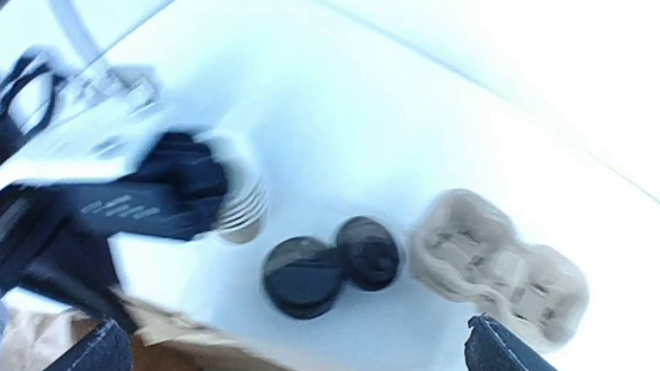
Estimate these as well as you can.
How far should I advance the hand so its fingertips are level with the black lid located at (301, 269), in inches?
About 10.4 inches along the axis.
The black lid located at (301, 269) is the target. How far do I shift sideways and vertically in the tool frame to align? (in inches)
Aligning the claw with the black lid located at (301, 269) in the tool frame takes 0.2 inches right and 8.9 inches down.
